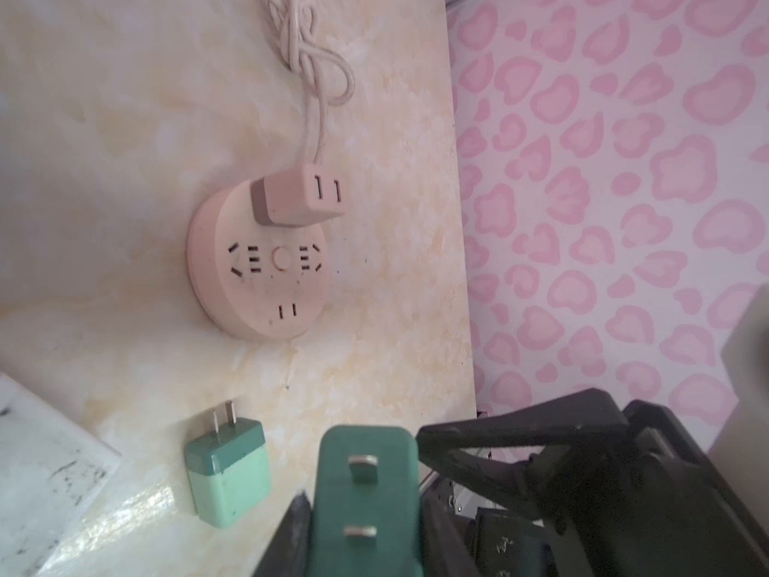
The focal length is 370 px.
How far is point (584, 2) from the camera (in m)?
0.562
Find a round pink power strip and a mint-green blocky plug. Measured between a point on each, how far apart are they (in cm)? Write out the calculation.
Round pink power strip: at (258, 271), depth ≈ 23.0 cm
Mint-green blocky plug: at (229, 469), depth ≈ 20.7 cm
Offset across the image ≈ 10.7 cm
Depth offset = 23.0 - 20.7 = 2.3 cm
Total distance = √(offset across the image² + depth offset²) = √(10.7² + 2.3²) = 10.9 cm
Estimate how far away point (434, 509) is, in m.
0.086
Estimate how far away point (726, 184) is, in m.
0.493
